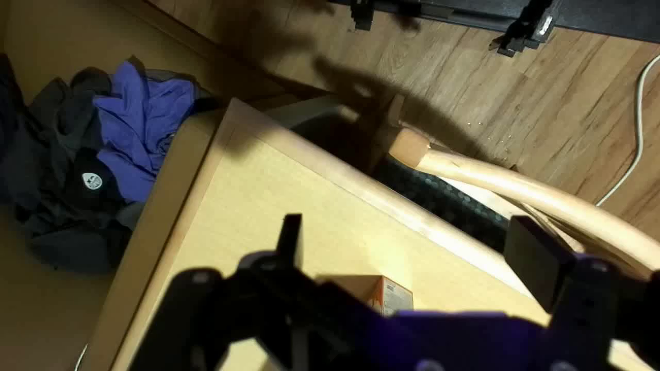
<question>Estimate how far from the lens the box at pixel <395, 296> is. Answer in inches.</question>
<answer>19.6in</answer>
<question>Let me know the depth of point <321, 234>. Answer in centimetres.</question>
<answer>52.5cm</answer>
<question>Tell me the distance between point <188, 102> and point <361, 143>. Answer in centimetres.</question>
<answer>55.8cm</answer>
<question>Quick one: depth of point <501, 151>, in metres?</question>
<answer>1.133m</answer>
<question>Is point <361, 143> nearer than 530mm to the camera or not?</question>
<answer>no</answer>
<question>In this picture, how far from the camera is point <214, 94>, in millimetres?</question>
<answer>838mm</answer>
